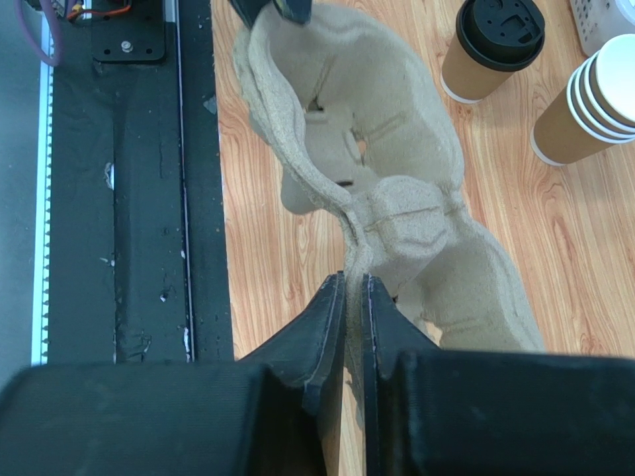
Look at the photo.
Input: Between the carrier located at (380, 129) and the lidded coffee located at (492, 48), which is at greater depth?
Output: lidded coffee
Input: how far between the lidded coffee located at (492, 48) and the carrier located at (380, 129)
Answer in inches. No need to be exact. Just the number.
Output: 10
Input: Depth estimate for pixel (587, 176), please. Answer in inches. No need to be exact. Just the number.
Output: 19
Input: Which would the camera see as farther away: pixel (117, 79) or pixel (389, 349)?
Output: pixel (117, 79)
